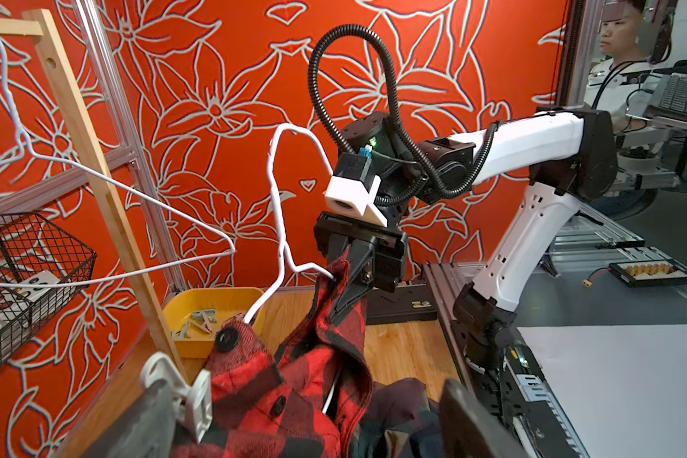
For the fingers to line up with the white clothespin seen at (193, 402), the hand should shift 5 centimetres to the left.
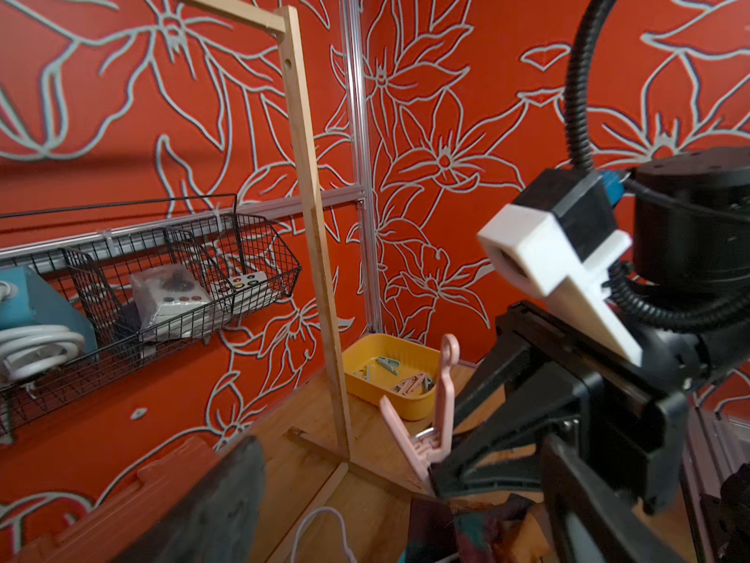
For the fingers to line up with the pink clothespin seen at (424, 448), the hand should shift 1 centimetre to the right.
